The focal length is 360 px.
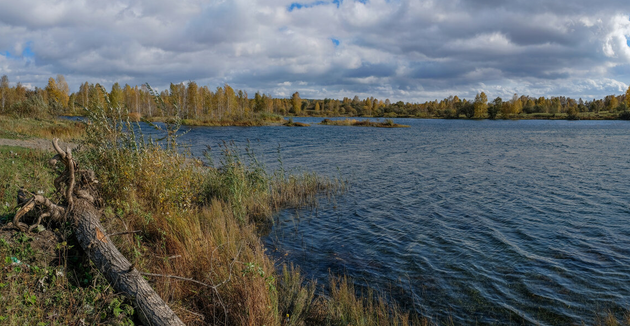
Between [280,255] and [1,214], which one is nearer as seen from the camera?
[1,214]

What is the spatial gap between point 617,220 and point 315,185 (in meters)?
10.7

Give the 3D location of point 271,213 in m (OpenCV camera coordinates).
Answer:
(-1.47, 1.72, 12.10)

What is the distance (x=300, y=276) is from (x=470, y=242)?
5.21 m

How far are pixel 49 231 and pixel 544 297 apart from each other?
911cm

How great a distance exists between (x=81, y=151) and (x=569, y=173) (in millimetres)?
23199

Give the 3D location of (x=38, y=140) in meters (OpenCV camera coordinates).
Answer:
(-16.17, -1.34, 20.97)

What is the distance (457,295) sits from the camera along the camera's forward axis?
281 inches

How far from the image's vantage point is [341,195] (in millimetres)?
15215

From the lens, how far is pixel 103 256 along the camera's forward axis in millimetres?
5239

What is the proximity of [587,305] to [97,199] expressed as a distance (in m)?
9.63

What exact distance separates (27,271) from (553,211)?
15004 mm

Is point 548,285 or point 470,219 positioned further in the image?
point 470,219

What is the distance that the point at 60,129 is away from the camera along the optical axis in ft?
87.5

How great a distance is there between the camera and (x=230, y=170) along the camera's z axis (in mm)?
12200

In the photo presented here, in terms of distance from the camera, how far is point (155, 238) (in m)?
6.75

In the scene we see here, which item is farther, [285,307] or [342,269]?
[342,269]

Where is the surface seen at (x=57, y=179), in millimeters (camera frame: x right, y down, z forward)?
(-4375, 277, 6081)

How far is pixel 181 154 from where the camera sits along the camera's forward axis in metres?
9.17

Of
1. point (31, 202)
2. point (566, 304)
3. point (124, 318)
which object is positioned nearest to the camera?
point (124, 318)

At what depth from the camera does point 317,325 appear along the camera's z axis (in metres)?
5.73

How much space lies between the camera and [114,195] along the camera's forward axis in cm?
723

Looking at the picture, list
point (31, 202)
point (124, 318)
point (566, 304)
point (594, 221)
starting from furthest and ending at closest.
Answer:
point (594, 221), point (566, 304), point (31, 202), point (124, 318)
